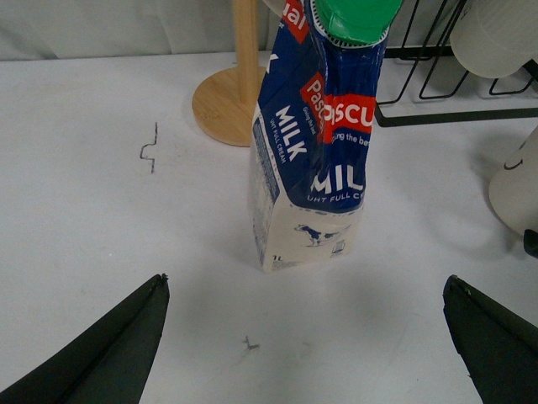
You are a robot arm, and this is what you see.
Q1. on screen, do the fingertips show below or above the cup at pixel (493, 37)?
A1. Below.

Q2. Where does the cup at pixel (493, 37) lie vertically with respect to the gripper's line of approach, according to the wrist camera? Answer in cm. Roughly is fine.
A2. 5 centimeters up.

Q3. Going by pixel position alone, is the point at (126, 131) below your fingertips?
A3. No.

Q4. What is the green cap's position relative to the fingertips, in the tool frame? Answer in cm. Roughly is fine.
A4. 2 centimeters to the right, then 7 centimeters up, then 5 centimeters forward.

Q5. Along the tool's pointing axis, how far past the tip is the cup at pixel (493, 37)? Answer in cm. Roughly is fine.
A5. About 24 centimeters.

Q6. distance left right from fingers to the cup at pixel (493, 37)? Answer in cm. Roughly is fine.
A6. 19 centimeters to the right.

